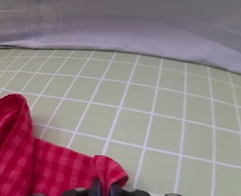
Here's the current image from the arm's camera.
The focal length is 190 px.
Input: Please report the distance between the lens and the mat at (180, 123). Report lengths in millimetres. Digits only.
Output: 214
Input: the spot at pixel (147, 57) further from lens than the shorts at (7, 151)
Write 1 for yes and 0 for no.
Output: 1
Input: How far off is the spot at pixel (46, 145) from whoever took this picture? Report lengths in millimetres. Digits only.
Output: 175
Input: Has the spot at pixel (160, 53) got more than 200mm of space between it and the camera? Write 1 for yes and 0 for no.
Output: 1
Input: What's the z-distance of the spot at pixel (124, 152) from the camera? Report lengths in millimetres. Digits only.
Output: 189
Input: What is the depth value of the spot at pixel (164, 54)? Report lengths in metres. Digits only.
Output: 0.305
